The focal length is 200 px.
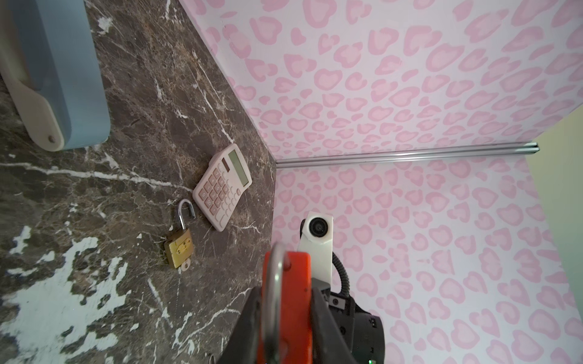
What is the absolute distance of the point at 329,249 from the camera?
0.235 m

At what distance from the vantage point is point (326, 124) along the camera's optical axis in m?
0.703

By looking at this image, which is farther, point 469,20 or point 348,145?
point 348,145

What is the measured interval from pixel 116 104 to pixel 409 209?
88.4 centimetres

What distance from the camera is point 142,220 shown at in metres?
0.272

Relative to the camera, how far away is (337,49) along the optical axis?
463 millimetres

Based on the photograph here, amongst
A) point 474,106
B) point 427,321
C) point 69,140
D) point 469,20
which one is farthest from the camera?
point 427,321

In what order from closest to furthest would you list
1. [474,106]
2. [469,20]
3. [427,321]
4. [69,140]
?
[69,140], [469,20], [474,106], [427,321]

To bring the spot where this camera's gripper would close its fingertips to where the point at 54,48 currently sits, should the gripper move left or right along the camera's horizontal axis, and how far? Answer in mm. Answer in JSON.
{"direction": "left", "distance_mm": 165}

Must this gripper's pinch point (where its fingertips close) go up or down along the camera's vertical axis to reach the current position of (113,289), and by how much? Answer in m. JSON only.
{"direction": "down", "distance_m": 0.065}

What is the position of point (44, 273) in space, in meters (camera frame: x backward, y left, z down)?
(-0.179, 0.210, 0.076)

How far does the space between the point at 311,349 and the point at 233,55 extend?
1.787 ft

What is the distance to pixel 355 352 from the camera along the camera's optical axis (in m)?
0.239

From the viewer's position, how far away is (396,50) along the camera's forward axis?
0.462m

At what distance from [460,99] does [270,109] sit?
1.805 ft

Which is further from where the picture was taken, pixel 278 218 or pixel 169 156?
pixel 278 218

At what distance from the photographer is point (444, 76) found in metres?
0.518

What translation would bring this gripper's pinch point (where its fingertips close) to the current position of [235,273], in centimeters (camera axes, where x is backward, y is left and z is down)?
(-41.8, 11.9, 16.5)

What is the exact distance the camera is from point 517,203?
2.291 feet

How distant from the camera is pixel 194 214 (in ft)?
1.222

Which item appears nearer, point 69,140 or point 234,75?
point 69,140

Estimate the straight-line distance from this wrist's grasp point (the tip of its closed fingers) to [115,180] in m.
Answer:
0.250

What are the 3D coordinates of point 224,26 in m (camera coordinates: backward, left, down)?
(-0.425, 0.123, -0.303)

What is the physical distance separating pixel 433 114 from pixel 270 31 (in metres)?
0.546

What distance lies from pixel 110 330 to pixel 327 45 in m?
0.575

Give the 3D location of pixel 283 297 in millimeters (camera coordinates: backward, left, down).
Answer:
(-82, 0, 44)

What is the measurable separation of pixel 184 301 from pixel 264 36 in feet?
1.660
